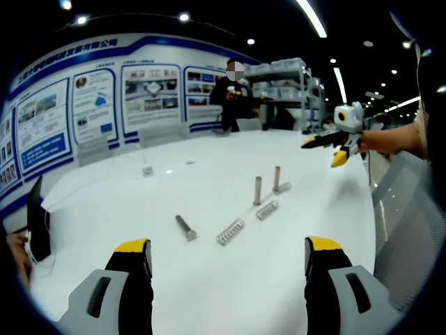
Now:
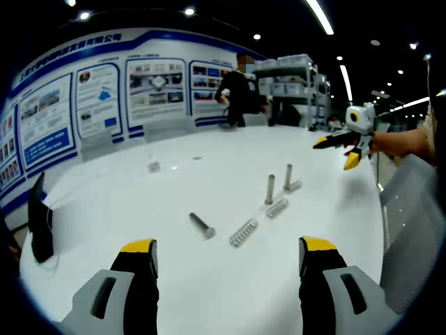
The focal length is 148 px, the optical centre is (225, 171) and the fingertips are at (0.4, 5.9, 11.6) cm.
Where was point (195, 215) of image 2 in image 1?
[181, 218]
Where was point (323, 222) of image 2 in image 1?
[314, 222]
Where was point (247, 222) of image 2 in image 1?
[234, 222]
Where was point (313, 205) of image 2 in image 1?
[303, 205]
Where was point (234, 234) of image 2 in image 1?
[221, 233]
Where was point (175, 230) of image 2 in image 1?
[164, 231]
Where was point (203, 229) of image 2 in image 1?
[185, 232]
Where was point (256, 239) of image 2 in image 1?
[243, 238]
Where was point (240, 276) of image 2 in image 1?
[226, 273]
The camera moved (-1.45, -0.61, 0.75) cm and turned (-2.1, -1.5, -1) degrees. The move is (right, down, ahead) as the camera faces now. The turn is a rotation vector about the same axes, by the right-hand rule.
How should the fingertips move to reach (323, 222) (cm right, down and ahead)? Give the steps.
In image 1: (314, 222)
Lens distortion: too large to triangulate
Depth ≈ 20.4 cm
Right of the camera ≈ 17.0 cm
Down from the camera ≈ 9.0 cm
Offset = (right, down, depth) − fingertips = (17.0, 9.0, 20.4) − (0.4, 5.9, 11.6) = (16.6, 3.1, 8.8) cm
Would closing now pinch that exact spot? no
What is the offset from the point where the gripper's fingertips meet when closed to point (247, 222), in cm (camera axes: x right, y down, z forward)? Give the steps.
In image 1: (234, 222)
Lens distortion: small
With the camera's turn undone = (234, 222) rotated by (2.1, 1.5, 1) degrees = (237, 216)
Parallax in x = 237 − 247 = -10 px
Pixels from centre = 237 − 225 = 12 px
Depth = (focal length × move right − pixels from centre × move ahead) ÷ parallax = (148 × (-1.45) − 12 × 0.75) ÷ (-10) = (-214.6 − 9) ÷ (-10) = -223.6 ÷ (-10) = 22.4 cm
Right of the camera ≈ 3.5 cm
Down from the camera ≈ 8.2 cm
Offset = (right, down, depth) − fingertips = (3.5, 8.2, 22.4) − (0.4, 5.9, 11.6) = (3.1, 2.3, 10.8) cm
Would closing now pinch that exact spot? no
